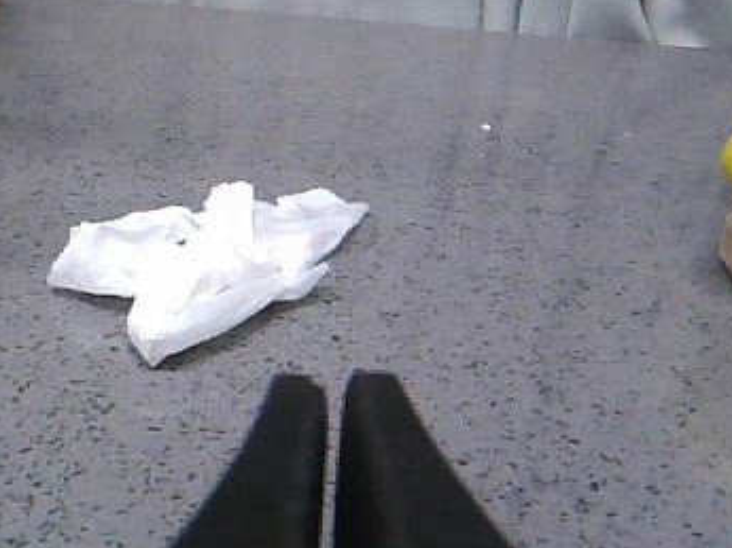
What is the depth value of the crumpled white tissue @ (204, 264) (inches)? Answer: 12.6
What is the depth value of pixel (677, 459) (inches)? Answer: 11.4
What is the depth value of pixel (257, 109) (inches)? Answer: 20.2
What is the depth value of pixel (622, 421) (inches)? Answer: 11.9
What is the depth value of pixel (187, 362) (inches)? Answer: 12.1
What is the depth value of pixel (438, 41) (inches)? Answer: 26.0
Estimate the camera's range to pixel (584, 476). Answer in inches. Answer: 11.0
